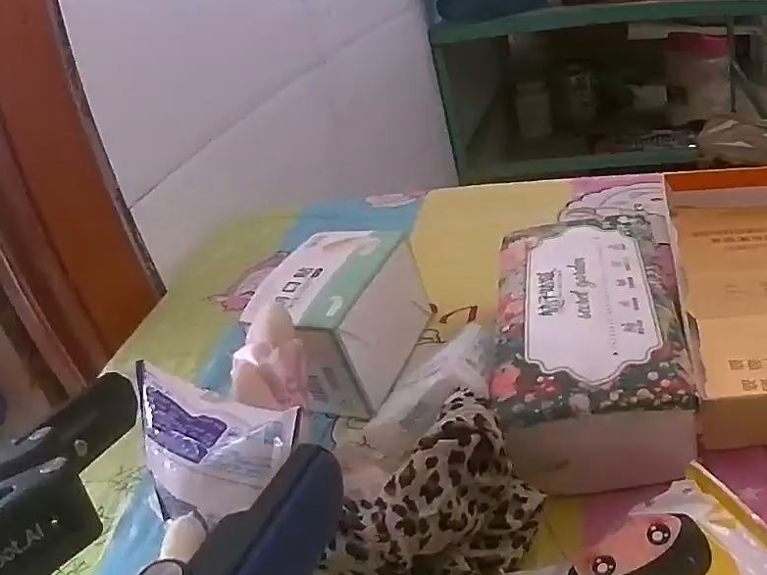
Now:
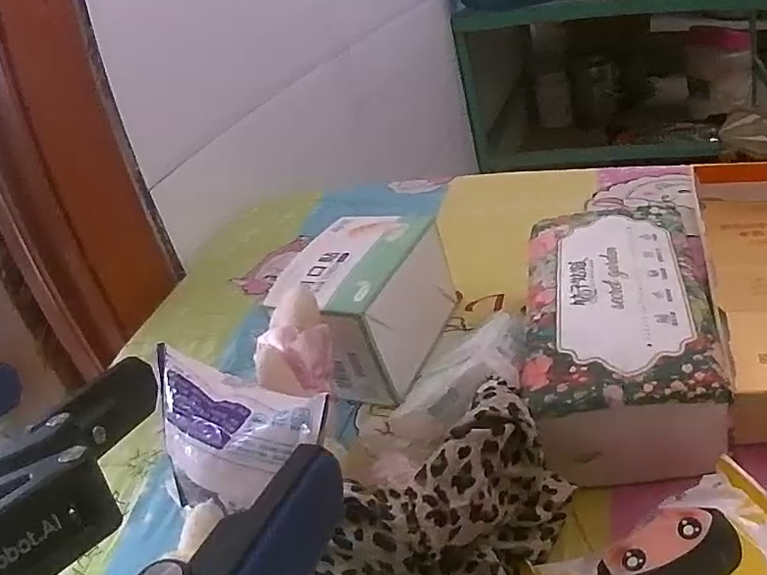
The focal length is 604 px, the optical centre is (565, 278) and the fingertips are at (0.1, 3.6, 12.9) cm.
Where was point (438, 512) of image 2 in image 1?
[407, 522]
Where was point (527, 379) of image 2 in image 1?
[495, 390]
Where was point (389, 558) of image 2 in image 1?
[363, 567]
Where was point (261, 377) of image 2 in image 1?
[237, 392]
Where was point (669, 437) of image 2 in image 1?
[637, 444]
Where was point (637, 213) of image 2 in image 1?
[606, 222]
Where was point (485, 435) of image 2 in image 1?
[451, 445]
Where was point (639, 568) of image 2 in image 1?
[610, 574]
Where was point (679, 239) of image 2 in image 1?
[647, 248]
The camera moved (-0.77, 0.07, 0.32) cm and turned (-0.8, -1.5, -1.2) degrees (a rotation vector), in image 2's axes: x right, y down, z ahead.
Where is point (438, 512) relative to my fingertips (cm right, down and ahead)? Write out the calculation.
Match in image 1: (407, 522)
Lens distortion: too large to triangulate
Depth by eye: about 18.1 cm
Right of the camera: about -4.1 cm
Down from the camera: about 7.6 cm
Offset = (right, down, depth) - fingertips = (-4.1, 7.6, 18.1) - (0.1, 3.6, 12.9) = (-4.2, 4.0, 5.2) cm
Would the fingertips close on that exact spot? no
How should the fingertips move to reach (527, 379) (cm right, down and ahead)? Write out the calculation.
Match in image 1: (495, 390)
Lens distortion: too large to triangulate
Depth by eye: about 24.2 cm
Right of the camera = (x - centre x) * depth / focal length = (527 - 565) * 24.2 / 604 = -1.5 cm
Down from the camera = (y - centre y) * depth / focal length = (379 - 278) * 24.2 / 604 = 4.0 cm
Offset = (right, down, depth) - fingertips = (-1.5, 4.0, 24.2) - (0.1, 3.6, 12.9) = (-1.6, 0.4, 11.3) cm
Would the fingertips close on that exact spot? no
